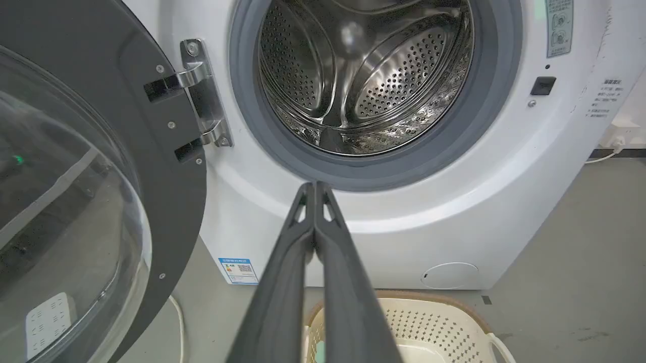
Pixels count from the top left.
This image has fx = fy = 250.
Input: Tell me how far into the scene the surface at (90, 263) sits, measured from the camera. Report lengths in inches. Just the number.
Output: 10.2
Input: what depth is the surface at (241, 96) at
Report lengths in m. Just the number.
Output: 0.318
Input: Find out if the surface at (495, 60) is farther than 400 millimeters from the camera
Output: No.
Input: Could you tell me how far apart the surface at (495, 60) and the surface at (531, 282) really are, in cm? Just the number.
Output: 58.8
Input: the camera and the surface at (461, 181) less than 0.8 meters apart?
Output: Yes.
